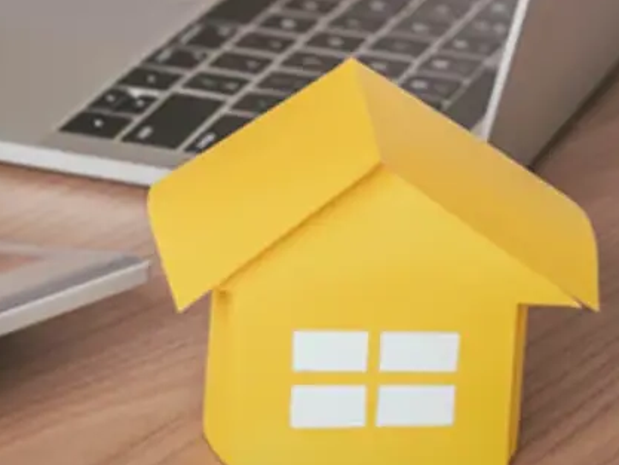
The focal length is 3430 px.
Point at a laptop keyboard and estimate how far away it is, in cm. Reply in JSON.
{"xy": [336, 14], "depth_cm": 94.1}
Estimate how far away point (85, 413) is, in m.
0.745
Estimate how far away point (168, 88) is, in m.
0.887
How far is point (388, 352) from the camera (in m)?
0.706
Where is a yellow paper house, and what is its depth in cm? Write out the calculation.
Position in the image: (367, 285)
Edge pixels: (229, 138), (514, 449)
Size in the image = sqrt((514 - 229)^2 + (449 - 138)^2) = 422 px
True size ≈ 8.7 cm
Depth = focal length * true size / size in the image = 3430 * 8.7 / 422 = 70.7 cm
